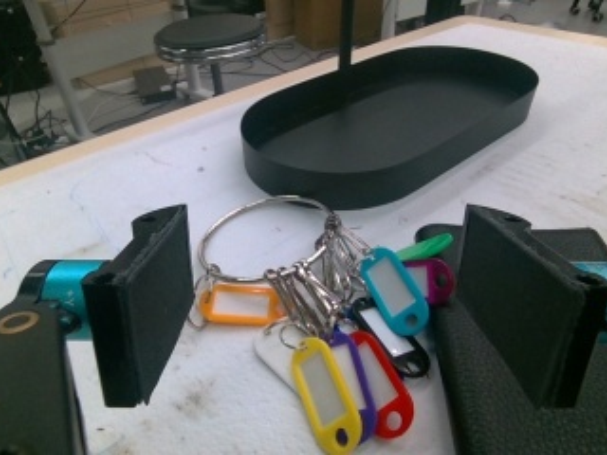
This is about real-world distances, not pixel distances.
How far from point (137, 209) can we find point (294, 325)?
0.159 meters

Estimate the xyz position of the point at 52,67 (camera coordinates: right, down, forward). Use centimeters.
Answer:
(-92.3, -58.8, 146.7)

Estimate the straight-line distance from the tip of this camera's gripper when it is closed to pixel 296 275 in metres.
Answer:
0.098

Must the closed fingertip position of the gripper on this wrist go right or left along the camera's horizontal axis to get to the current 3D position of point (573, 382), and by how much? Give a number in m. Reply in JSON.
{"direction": "right", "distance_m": 0.043}

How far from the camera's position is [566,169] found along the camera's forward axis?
0.311m

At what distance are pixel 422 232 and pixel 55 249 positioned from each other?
234 mm

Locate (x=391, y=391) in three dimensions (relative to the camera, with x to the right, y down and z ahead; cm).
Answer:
(3.6, 6.7, 16.9)

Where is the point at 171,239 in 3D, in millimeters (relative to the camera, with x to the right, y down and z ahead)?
(-29, 3, 91)

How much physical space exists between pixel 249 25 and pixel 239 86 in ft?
3.588

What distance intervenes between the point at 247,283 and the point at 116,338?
15.0 centimetres

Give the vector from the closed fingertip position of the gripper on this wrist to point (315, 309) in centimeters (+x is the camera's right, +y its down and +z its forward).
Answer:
(0.0, 3.2, 8.6)

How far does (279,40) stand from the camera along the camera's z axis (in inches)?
109.61

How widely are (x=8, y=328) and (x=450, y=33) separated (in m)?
0.660

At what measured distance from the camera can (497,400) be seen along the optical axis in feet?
0.553

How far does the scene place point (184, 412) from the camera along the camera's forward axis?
0.176 metres

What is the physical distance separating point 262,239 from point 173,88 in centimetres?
204.2

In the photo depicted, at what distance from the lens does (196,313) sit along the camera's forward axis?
21.7 cm

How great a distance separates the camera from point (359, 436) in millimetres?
157

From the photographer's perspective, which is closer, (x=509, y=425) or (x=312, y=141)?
(x=509, y=425)

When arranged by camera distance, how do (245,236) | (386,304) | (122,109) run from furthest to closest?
(122,109), (245,236), (386,304)

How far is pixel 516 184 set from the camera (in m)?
0.298

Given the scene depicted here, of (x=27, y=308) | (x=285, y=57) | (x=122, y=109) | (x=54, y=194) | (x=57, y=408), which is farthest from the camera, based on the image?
(x=285, y=57)

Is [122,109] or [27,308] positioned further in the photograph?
[122,109]

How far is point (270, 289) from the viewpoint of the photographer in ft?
0.723

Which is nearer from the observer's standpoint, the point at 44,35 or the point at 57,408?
the point at 57,408

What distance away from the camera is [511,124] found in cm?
35.0

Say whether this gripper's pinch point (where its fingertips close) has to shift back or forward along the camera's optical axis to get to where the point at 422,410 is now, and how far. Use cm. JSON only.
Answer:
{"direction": "forward", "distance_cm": 6.1}
